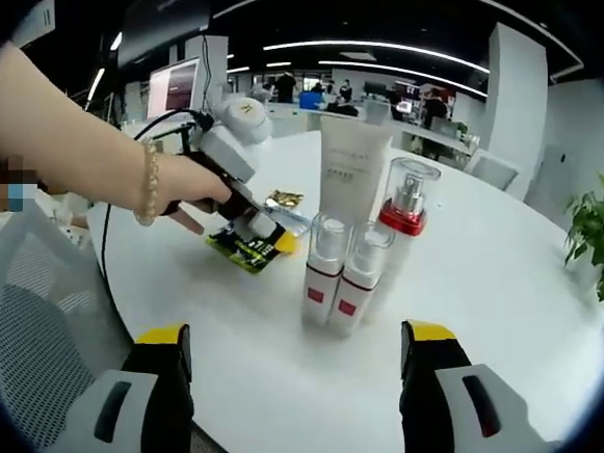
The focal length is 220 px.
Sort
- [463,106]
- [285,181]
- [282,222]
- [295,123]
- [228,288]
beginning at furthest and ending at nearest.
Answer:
[463,106], [295,123], [285,181], [282,222], [228,288]

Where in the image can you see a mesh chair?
[28,332]

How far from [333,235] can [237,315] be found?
0.142 metres

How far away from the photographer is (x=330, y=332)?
20.7cm

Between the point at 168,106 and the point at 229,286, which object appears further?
the point at 168,106

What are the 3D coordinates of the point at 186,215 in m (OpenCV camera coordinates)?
(-0.140, -0.014, 0.242)

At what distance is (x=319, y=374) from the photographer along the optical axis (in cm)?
16.8

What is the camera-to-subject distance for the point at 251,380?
158 millimetres

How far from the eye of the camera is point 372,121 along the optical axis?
2.002 m

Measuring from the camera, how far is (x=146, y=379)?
5.1cm

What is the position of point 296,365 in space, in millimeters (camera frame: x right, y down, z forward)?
(-4, 129, 176)

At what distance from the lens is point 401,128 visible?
6.981 ft

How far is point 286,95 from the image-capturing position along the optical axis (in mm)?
3682

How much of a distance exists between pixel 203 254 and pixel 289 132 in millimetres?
2720

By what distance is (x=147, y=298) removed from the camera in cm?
21.4

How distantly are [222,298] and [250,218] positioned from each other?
9.8cm

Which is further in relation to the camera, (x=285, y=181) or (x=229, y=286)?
(x=285, y=181)

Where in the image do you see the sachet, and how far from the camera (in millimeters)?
(246, 251), 299 millimeters

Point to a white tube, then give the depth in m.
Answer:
(352, 171), 0.173 m

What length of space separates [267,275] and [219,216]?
171mm
